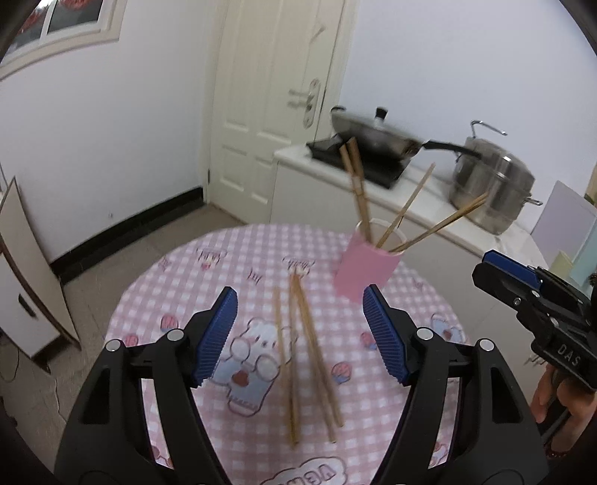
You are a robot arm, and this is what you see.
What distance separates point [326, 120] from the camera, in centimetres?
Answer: 99.5
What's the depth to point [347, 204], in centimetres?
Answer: 58.5
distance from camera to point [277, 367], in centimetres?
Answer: 24.0
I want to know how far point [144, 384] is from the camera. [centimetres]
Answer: 17.5
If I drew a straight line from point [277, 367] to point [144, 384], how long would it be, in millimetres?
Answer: 166
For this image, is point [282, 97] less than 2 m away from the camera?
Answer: Yes
